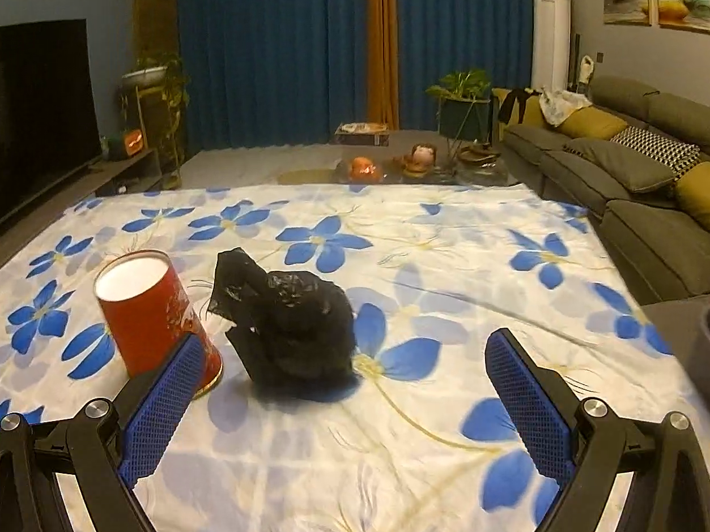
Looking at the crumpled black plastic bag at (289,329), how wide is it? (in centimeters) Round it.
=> That'd be about 8 centimetres.
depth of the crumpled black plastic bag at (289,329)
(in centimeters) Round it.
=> 19 centimetres or so.
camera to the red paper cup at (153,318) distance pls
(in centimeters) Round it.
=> Around 17 centimetres.
